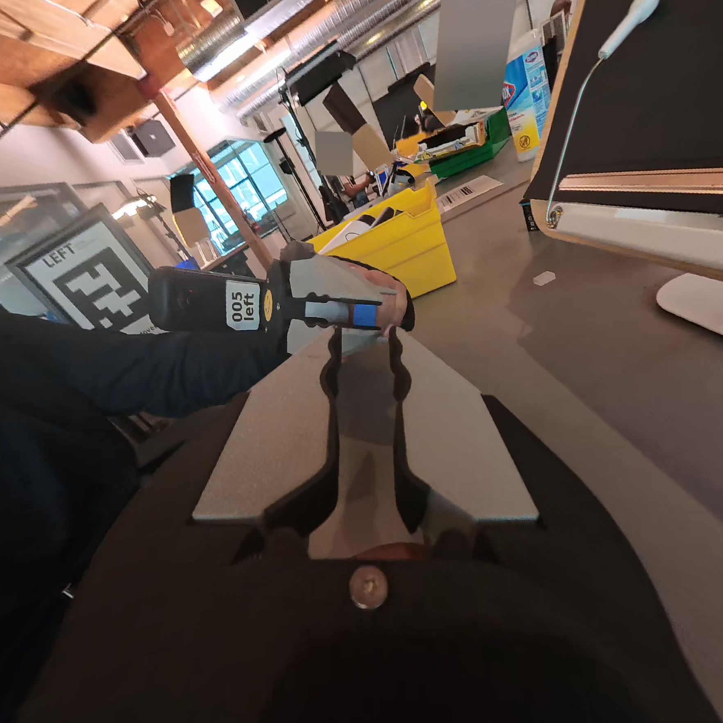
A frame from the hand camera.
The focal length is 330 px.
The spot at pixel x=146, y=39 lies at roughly 156.5 in from the camera.
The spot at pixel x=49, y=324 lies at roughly 15.0 in from the camera.
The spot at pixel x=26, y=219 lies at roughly 143.3 in from the camera.
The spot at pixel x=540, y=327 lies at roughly 10.3 in from the camera.
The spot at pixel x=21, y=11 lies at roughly 110.7 in from the camera.
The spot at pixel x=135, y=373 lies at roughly 15.1 in from the camera.
